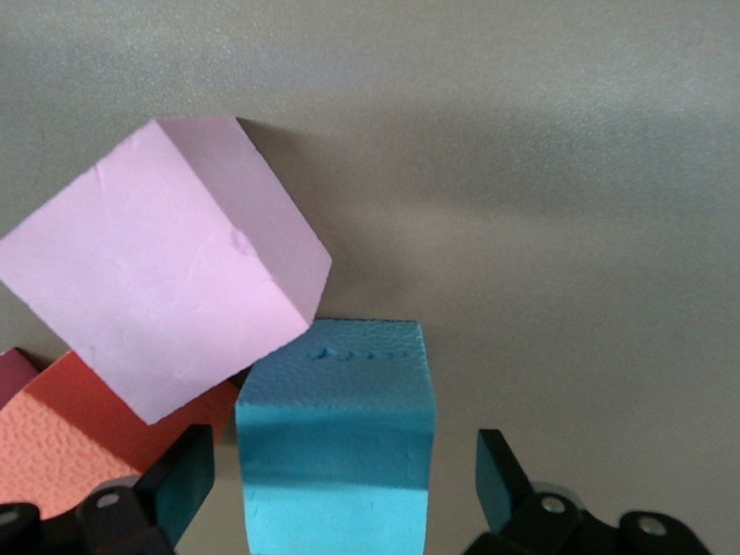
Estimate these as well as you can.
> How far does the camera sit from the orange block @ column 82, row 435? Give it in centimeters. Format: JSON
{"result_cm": 12.9}
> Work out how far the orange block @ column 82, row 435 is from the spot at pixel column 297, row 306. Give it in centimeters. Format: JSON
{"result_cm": 7.6}
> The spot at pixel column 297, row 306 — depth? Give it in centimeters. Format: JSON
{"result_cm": 11.7}
